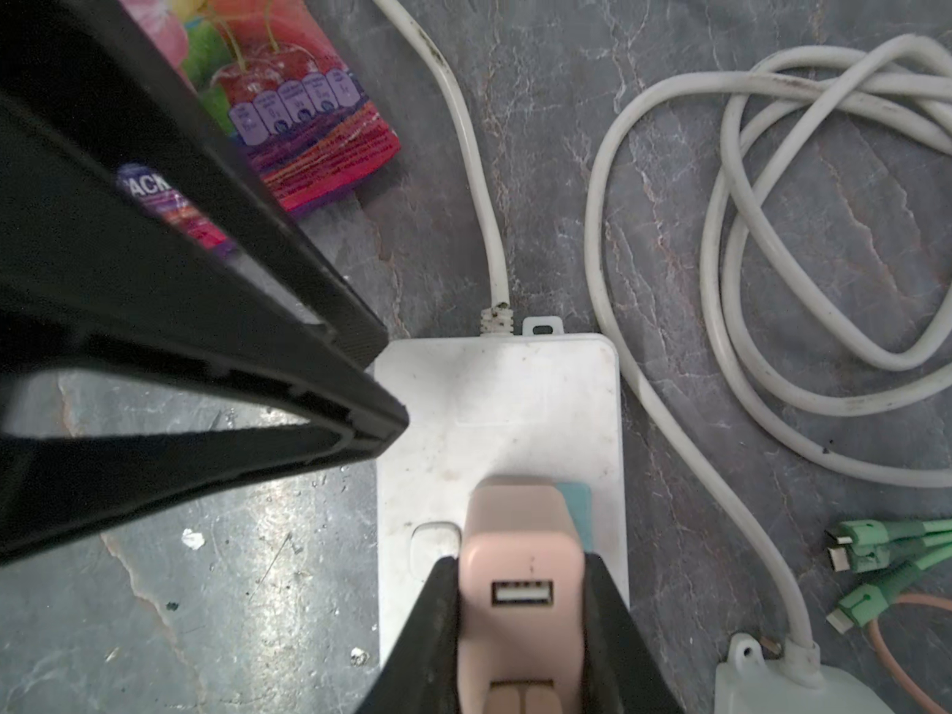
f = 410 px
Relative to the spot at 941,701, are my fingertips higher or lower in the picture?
Higher.

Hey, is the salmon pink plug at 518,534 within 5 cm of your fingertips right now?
Yes.

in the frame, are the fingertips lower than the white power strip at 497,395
Yes.

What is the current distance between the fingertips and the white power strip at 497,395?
5.3 cm.

